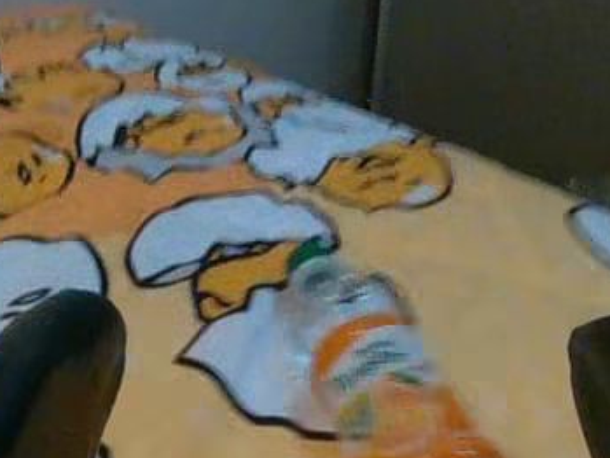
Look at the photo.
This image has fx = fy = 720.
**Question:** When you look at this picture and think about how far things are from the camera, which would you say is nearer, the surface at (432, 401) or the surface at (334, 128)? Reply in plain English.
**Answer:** The surface at (432, 401) is nearer.

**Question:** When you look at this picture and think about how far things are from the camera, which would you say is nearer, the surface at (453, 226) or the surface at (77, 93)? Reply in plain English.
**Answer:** The surface at (453, 226) is nearer.

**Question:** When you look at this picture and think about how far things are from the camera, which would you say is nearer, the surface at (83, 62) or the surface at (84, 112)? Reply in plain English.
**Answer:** The surface at (84, 112) is nearer.

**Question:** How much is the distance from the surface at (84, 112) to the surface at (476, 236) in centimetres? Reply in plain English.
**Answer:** Approximately 40.9 cm.

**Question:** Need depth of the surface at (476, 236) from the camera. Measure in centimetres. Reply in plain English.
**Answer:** Approximately 47.8 cm.

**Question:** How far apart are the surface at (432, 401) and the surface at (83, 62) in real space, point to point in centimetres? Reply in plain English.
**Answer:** Just about 72.0 cm.

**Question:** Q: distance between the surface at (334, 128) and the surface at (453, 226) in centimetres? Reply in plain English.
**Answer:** About 21.0 cm, straight-line.

